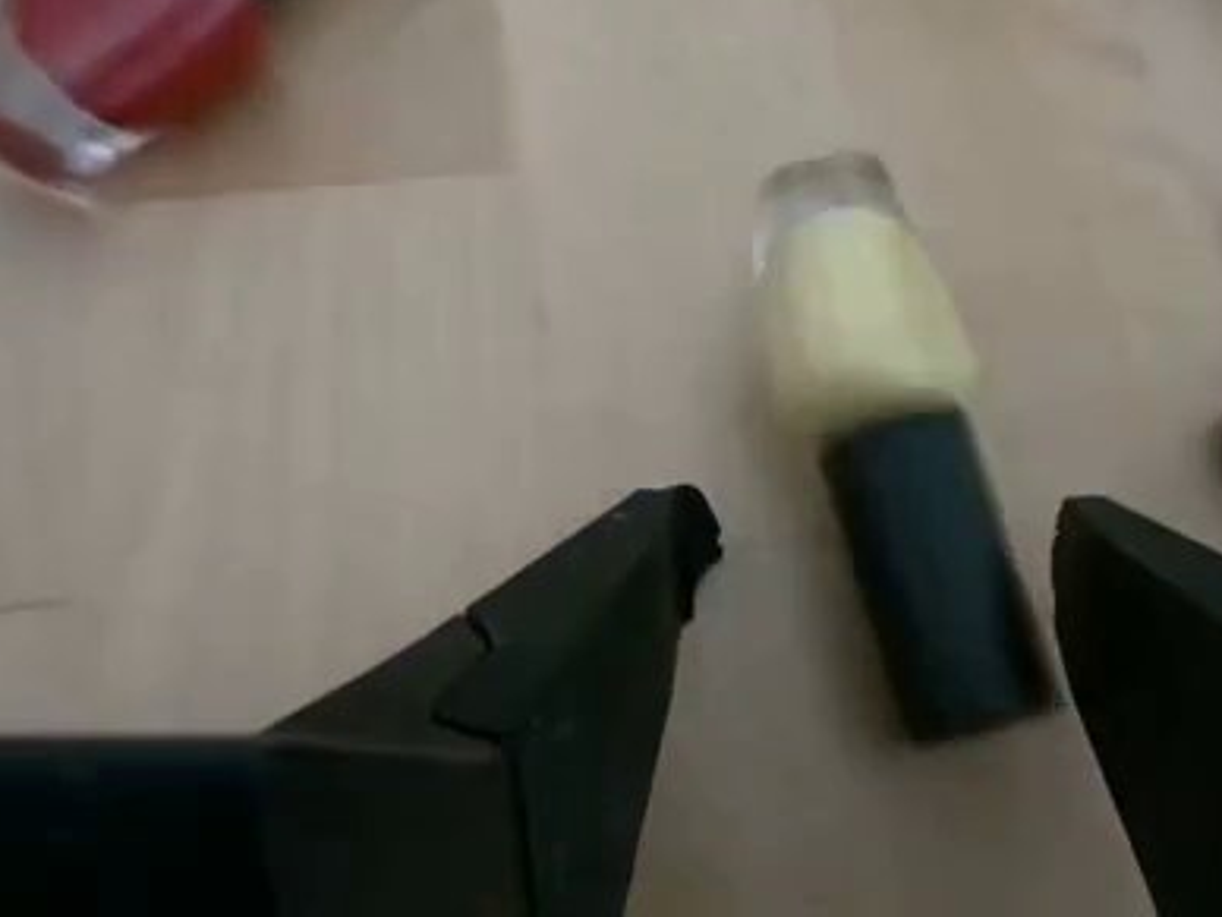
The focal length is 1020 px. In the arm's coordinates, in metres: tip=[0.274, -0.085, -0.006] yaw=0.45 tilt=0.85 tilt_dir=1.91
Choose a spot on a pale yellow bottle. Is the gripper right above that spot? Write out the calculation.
Pale yellow bottle: pixel (855, 319)
Where the gripper would land: (856, 532)
Offset right in the picture ~ -0.002 m
Offset up in the picture ~ 0.020 m
Picture right, in the arm's axes = (cos(yaw), sin(yaw)) = (cos(0.45), sin(0.45)) = (0.900, 0.435)
Picture up, in the arm's axes = (-sin(yaw), cos(yaw)) = (-0.435, 0.900)
Move = offset right * picture right + offset up * picture up = -0.002 * (0.900, 0.435) + 0.020 * (-0.435, 0.900) = (-0.010, 0.017) m
New position = tip + move = (0.274, -0.085) + (-0.010, 0.017) = (0.264, -0.068) m
Length of the move = sqrt((-0.010)**2 + 0.017**2) = 0.01972 m
Lined up (within 0.02 m)? 0.01972 < 0.02, so yes
